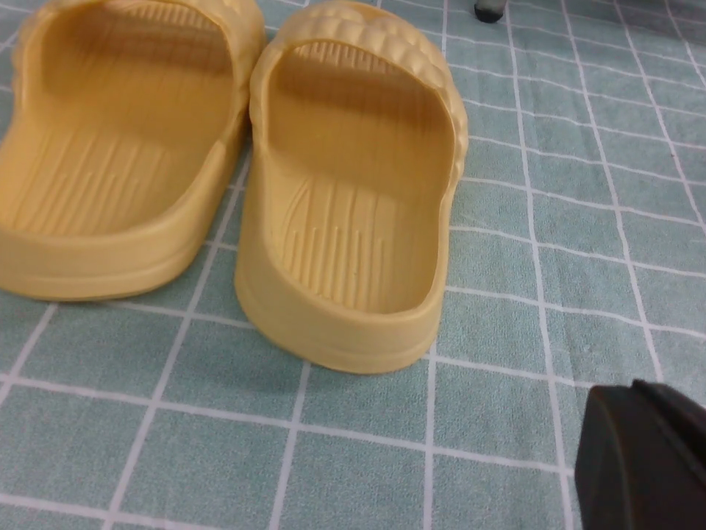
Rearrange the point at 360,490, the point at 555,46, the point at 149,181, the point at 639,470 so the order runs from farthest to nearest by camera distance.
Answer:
the point at 555,46, the point at 149,181, the point at 360,490, the point at 639,470

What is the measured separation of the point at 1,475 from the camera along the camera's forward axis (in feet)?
0.674

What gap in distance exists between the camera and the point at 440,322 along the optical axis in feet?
0.896

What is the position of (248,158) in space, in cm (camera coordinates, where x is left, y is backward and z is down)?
(5.1, -32.3, -5.2)

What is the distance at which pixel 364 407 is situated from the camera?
0.784 ft

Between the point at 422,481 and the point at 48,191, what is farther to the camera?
the point at 48,191

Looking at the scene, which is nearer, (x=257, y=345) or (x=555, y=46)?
(x=257, y=345)

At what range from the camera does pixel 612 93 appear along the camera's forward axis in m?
0.433

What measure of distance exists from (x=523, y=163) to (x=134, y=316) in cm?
22.1

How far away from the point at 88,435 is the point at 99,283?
5.2cm

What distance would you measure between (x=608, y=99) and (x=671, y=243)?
13.6 cm

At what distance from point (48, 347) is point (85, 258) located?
0.037 meters

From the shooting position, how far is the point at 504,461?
0.762 feet

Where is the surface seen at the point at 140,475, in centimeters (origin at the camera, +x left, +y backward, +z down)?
(6.8, -21.1, 6.7)

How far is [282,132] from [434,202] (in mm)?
83

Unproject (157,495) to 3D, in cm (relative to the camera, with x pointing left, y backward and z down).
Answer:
(6.1, -20.8, 7.2)

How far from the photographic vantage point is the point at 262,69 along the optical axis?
28.8cm

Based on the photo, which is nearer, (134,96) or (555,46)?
(134,96)

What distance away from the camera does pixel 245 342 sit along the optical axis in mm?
251

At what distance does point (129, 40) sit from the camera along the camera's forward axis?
35.9cm

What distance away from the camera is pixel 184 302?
0.857 feet

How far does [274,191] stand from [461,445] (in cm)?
13.0

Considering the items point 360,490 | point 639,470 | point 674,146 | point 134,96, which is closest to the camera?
point 639,470
